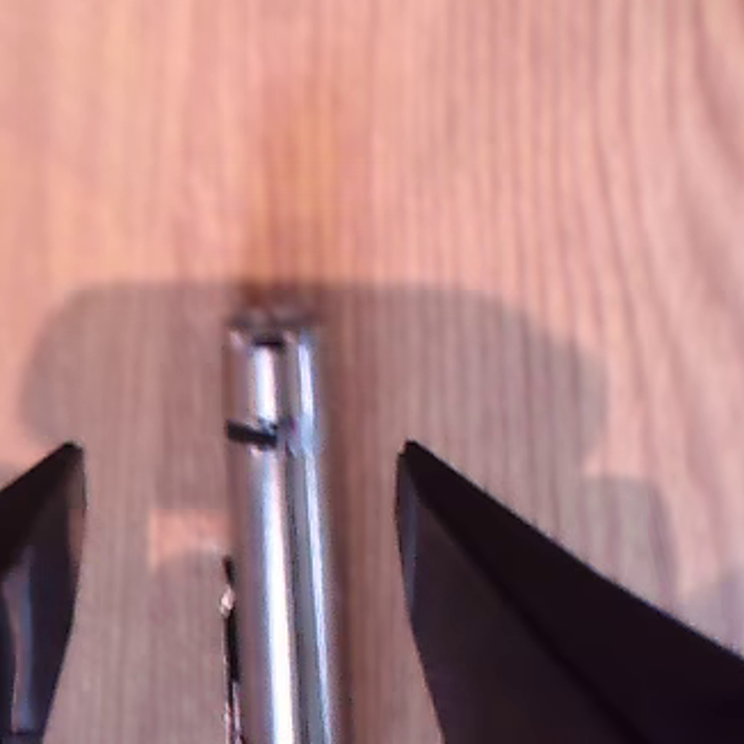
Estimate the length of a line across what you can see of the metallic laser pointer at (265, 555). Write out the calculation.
Actual span ≈ 1.6 cm
Edges: (230, 556), (331, 555)
Apparent span = sqrt((331 - 230)^2 + (556 - 555)^2) = 101 px
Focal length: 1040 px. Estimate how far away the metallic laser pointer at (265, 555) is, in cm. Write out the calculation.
Depth = focal length * actual span / apparent span = 1040 * 1.6 / 101 = 16.5 cm
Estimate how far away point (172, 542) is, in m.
0.176
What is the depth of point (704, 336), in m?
0.184
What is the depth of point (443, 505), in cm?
11.1
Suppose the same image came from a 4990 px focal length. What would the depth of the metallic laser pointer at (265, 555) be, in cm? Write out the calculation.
Depth = focal length * actual span / apparent span = 4990 * 1.6 / 101 = 79.0 cm
